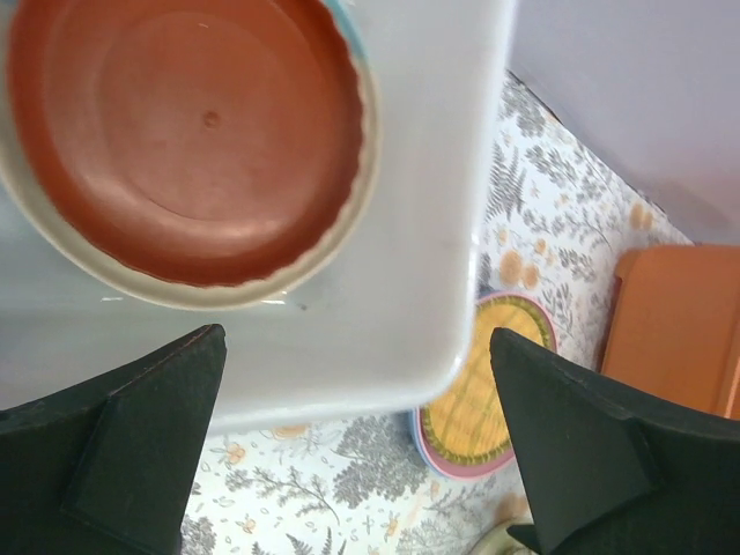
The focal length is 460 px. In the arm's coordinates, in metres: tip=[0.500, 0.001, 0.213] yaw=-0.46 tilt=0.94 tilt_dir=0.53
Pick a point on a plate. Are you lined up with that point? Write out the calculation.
Plate: at (371, 338)
Going straight down, the gripper lands at: (223, 288)
Error right in the picture ~ 0.095 m
Error up in the picture ~ -0.040 m
Picture right, in the arm's axes = (cos(yaw), sin(yaw)) = (cos(-0.46), sin(-0.46)) = (0.896, -0.444)
Picture up, in the arm's axes = (-sin(yaw), cos(yaw)) = (0.444, 0.896)
Move = error right * picture right + error up * picture up = 0.095 * (0.896, -0.444) + (-0.040) * (0.444, 0.896) = (0.067, -0.078) m
Target = tip + move = (0.500, 0.001) + (0.067, -0.078) = (0.567, -0.077) m
Distance to move = sqrt(0.067**2 + (-0.078)**2) = 0.103 m
Lined up (within 0.02 m)? 0.103 >= 0.02, so no
